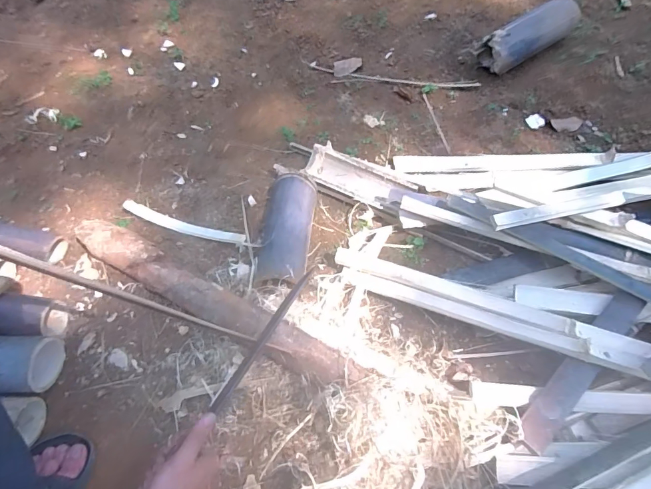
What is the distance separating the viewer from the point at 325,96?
1.04m

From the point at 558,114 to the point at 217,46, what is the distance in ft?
3.11

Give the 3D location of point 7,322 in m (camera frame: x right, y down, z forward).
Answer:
(-0.480, 0.117, 0.597)

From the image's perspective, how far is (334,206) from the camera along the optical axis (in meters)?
0.86

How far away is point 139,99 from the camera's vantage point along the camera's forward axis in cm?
98.4

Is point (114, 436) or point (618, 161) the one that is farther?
point (618, 161)

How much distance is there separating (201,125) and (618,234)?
90.9 centimetres

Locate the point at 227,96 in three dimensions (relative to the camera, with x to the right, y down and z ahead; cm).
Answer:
(-25.5, -38.2, 102.4)

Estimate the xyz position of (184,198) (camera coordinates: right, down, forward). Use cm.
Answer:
(-29.7, -9.6, 83.4)

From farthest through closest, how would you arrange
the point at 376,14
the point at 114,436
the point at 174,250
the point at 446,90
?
the point at 376,14 → the point at 446,90 → the point at 174,250 → the point at 114,436

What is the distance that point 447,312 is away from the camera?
2.261 ft

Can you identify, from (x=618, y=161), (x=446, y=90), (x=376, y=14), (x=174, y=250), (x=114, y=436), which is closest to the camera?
(x=114, y=436)

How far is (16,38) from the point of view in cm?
109.5

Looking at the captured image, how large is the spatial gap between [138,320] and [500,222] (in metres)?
0.65

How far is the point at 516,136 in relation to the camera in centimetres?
99.8

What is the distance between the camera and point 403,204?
0.77 meters

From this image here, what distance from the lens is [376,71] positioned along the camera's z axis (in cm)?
109.3

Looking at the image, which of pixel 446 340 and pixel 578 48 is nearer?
pixel 446 340

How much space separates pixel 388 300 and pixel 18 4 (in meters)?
1.35

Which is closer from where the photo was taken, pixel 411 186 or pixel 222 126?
pixel 411 186

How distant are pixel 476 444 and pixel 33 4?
1.58 metres

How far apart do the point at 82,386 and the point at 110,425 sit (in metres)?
0.08

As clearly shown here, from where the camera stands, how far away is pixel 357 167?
0.87 m
